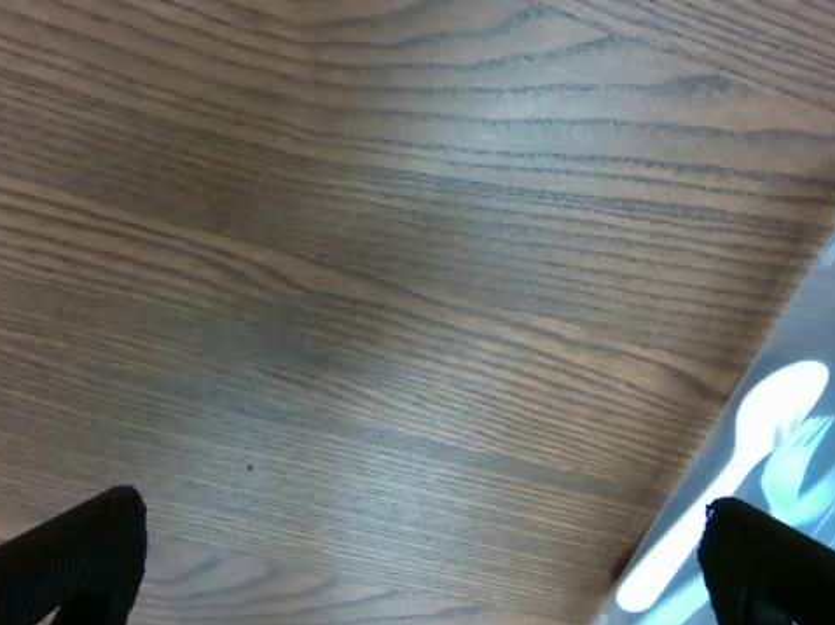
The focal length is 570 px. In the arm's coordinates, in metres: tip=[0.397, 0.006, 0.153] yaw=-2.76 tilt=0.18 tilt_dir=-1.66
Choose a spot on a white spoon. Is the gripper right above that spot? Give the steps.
White spoon: pixel (778, 404)
Spot straight below the gripper: (396, 287)
Gap right in the picture ≈ 0.181 m
Gap up in the picture ≈ -0.057 m
Picture right, in the arm's axes = (cos(yaw), sin(yaw)) = (cos(-2.76), sin(-2.76)) = (-0.928, -0.372)
Picture up, in the arm's axes = (-sin(yaw), cos(yaw)) = (0.372, -0.928)
Move = gap right × picture right + gap up × picture up = 0.181 × (-0.928, -0.372) + (-0.057) × (0.372, -0.928) = (-0.189, -0.014) m
New position = tip + move = (0.397, 0.006) + (-0.189, -0.014) = (0.208, -0.008) m
Distance to move = √((-0.189)² + (-0.014)²) = 0.190 m
Lined up (within 0.02 m)? 0.190 ≥ 0.02, so no
